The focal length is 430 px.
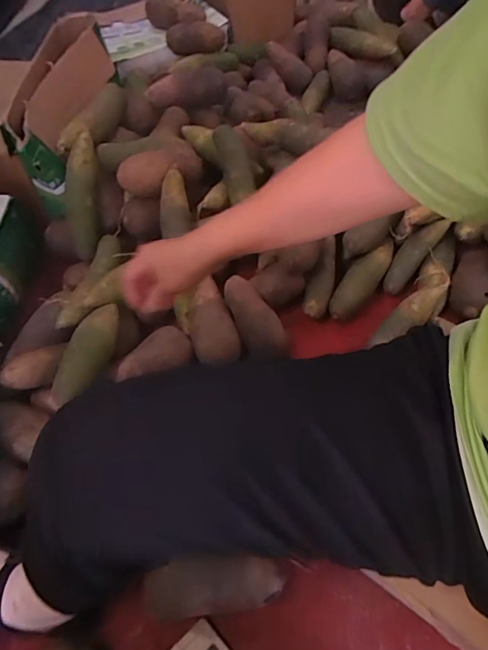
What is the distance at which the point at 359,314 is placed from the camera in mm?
781

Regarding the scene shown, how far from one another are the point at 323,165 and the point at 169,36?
3.050ft

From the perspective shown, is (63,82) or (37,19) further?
(37,19)

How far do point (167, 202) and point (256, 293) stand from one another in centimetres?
21.4

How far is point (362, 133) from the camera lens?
0.333m

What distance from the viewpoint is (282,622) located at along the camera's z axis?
537mm

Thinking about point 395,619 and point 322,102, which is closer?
point 395,619

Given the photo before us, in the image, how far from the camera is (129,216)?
2.627ft

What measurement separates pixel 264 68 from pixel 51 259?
0.794 metres

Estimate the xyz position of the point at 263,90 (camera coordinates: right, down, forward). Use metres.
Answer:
(0.052, -0.628, 1.157)

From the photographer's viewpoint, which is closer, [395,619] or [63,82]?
[395,619]

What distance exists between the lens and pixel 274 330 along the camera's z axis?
744 millimetres

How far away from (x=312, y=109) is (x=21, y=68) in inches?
28.09

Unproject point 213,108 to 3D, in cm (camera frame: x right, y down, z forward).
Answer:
(-7.3, -51.7, 103.3)

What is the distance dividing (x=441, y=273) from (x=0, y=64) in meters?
1.082

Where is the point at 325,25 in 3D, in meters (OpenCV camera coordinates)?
(0.224, -0.821, 1.183)

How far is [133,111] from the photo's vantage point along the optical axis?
0.925 metres

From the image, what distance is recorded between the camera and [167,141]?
847 millimetres

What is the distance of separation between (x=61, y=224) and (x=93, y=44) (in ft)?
1.366

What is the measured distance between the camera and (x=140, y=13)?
123.1 centimetres

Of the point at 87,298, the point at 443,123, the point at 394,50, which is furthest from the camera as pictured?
the point at 394,50

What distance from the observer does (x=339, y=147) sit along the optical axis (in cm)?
34.6

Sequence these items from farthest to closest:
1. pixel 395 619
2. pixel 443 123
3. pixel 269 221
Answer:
1. pixel 395 619
2. pixel 269 221
3. pixel 443 123
